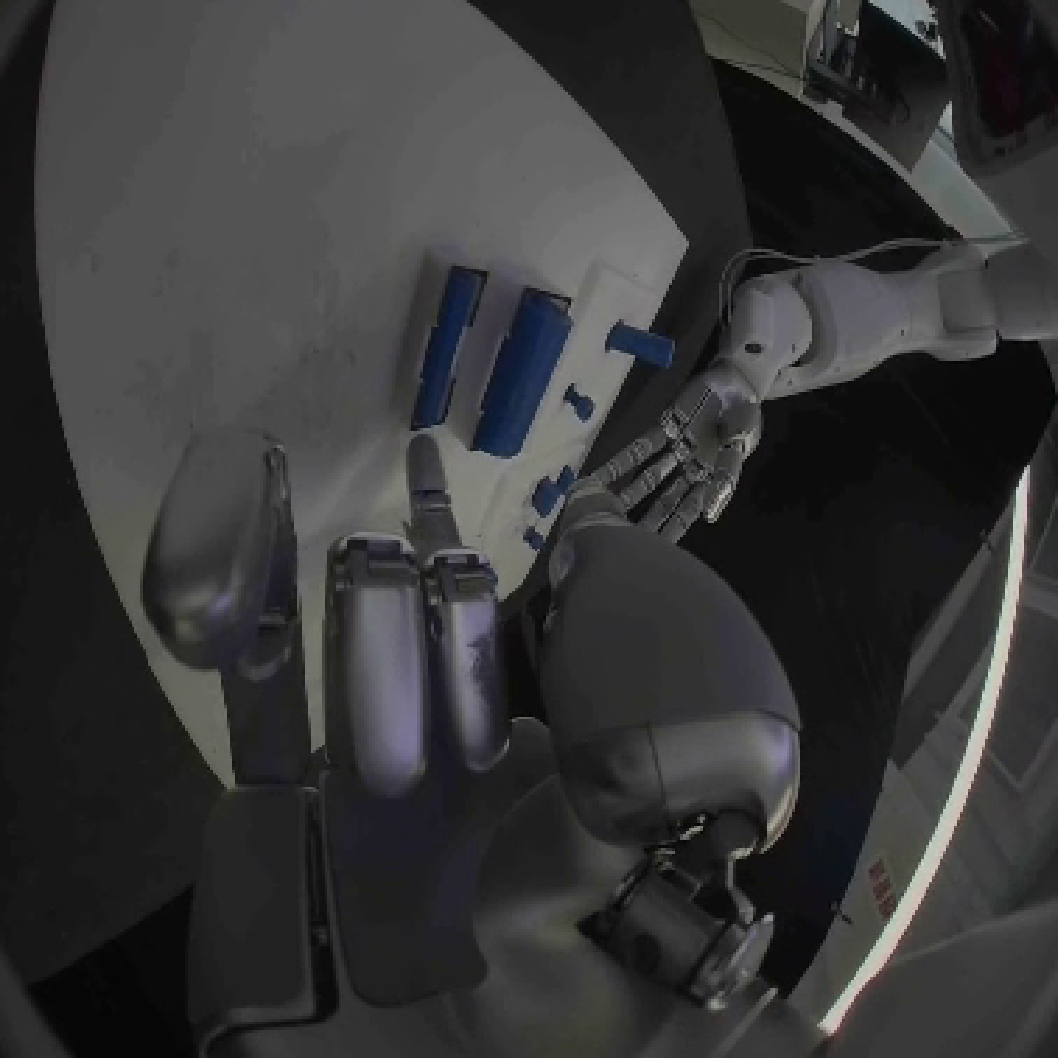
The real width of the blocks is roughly 1.0 inches.
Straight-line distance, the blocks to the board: 5.2 inches.
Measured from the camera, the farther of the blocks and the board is the blocks.
